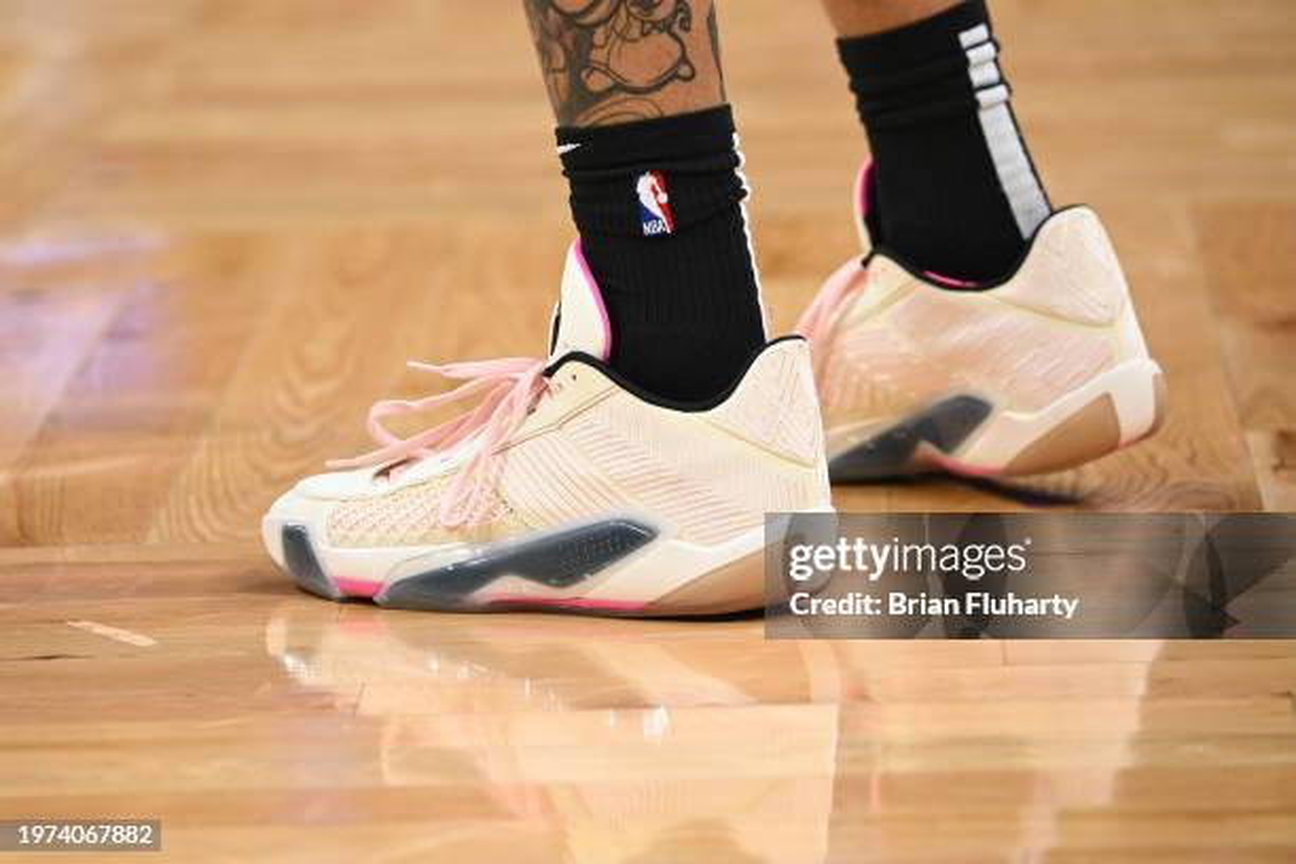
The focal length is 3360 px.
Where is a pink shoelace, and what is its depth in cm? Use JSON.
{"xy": [460, 430], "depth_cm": 190.8}
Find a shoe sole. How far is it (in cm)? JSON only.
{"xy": [534, 572], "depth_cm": 185.3}
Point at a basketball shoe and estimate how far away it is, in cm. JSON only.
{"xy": [564, 486], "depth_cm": 184.6}
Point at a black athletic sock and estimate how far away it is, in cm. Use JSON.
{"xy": [668, 248], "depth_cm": 181.9}
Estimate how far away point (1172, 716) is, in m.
1.698
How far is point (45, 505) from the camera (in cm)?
205.3
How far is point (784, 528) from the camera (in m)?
1.819
